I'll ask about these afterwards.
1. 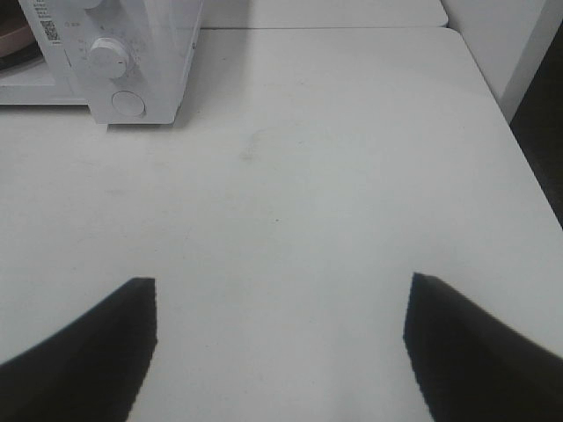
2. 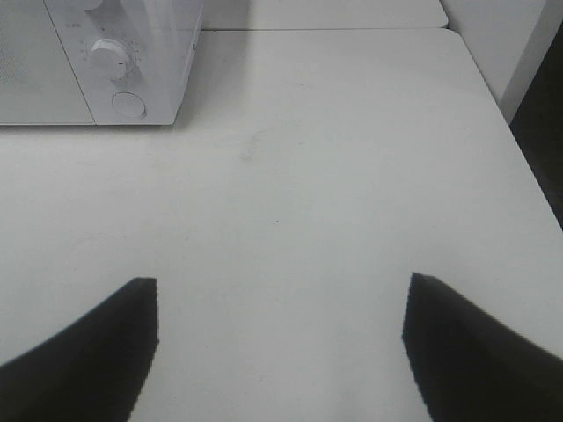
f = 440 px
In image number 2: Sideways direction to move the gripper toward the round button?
Left.
